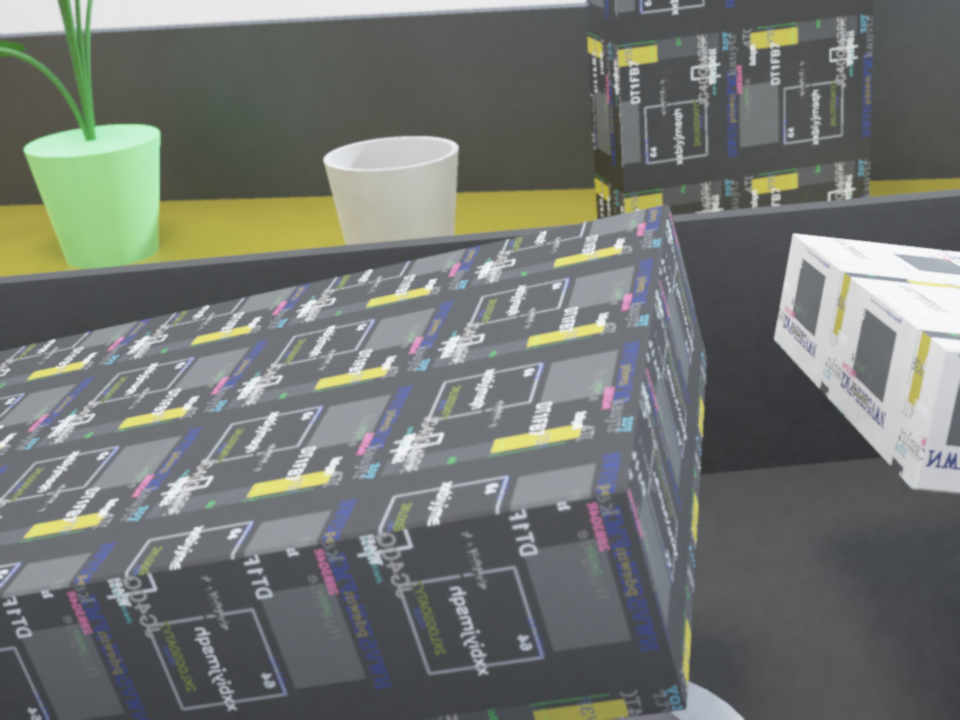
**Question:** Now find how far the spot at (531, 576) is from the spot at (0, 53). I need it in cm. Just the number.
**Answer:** 82.0

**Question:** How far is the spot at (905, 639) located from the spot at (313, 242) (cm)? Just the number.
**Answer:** 61.4

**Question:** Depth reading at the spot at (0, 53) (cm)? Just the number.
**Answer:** 101.2

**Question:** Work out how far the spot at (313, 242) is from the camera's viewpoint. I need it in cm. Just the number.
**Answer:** 103.9

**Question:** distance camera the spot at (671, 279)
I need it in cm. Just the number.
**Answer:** 44.1

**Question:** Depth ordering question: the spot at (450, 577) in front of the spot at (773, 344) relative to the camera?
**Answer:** Yes

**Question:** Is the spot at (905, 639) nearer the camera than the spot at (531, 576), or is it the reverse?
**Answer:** spot at (531, 576)

